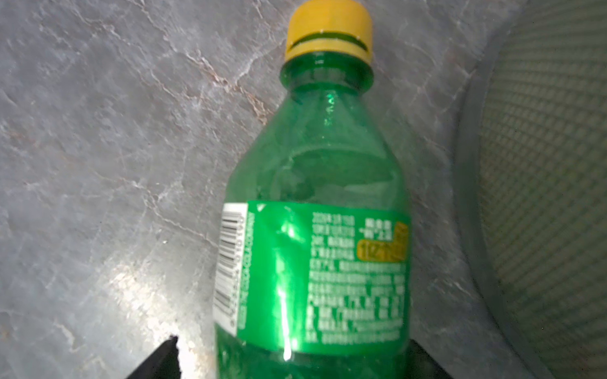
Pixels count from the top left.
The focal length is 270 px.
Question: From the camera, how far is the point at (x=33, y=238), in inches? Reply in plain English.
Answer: The point at (x=33, y=238) has a depth from the camera of 4.7 in.

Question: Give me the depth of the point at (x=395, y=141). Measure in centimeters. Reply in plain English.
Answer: The distance between the lens and the point at (x=395, y=141) is 13.1 cm.

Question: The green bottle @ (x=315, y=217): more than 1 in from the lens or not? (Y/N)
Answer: Y.

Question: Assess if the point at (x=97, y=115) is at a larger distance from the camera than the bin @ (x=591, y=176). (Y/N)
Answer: Y.

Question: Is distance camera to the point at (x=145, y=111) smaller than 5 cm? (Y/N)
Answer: N.

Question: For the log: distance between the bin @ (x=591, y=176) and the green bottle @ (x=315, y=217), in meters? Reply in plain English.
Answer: The real-world distance between the bin @ (x=591, y=176) and the green bottle @ (x=315, y=217) is approximately 0.073 m.

